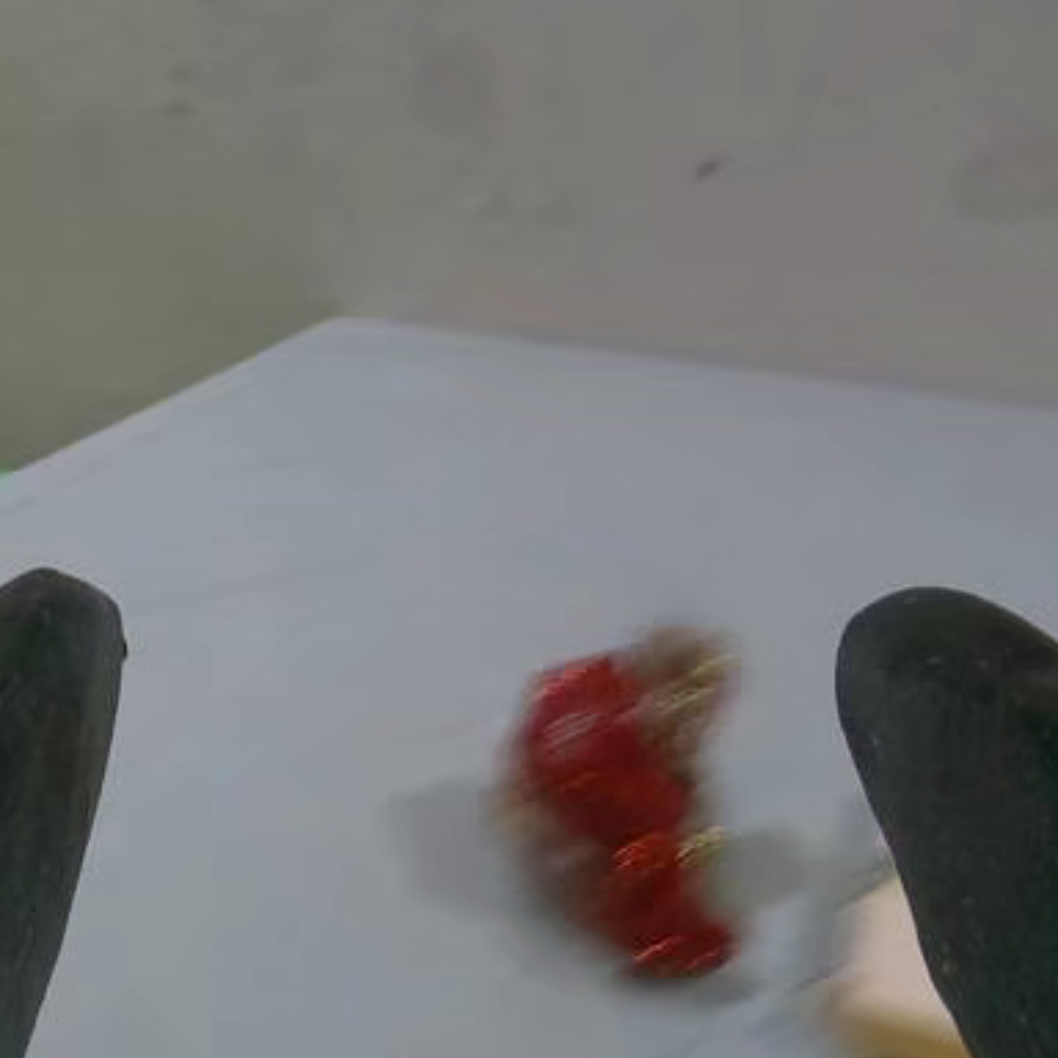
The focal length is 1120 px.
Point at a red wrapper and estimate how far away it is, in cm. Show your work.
Pixel: (624, 805)
Endpoints: (614, 652), (624, 972)
Apparent span = √((624 − 614)² + (972 − 652)²) = 320 px
Real span ≈ 6.9 cm
Distance from the camera = focal length × real span / apparent span = 1120 × 6.9 / 320 = 24.1 cm
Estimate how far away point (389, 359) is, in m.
0.77
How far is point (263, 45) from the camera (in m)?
0.79
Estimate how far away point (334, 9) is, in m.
0.78
